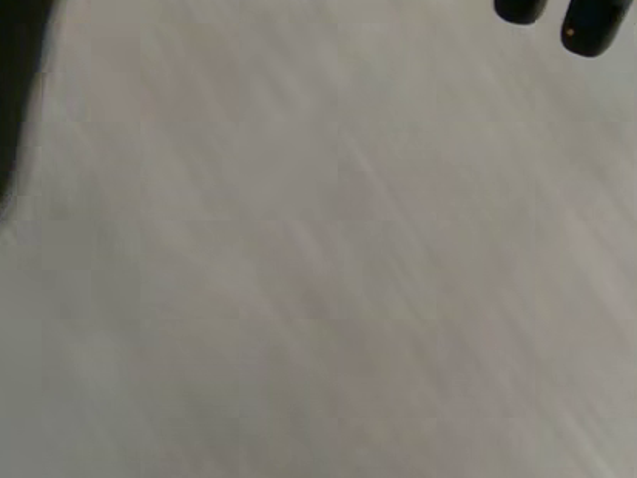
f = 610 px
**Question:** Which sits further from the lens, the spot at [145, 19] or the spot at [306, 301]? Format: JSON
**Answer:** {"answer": "spot at [306, 301]"}

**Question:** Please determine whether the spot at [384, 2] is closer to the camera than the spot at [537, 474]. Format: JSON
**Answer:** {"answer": true}

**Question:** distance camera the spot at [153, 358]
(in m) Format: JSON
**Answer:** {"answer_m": 0.681}

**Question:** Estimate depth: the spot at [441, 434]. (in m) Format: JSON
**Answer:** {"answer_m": 0.863}

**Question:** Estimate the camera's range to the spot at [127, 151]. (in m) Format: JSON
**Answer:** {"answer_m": 0.610}

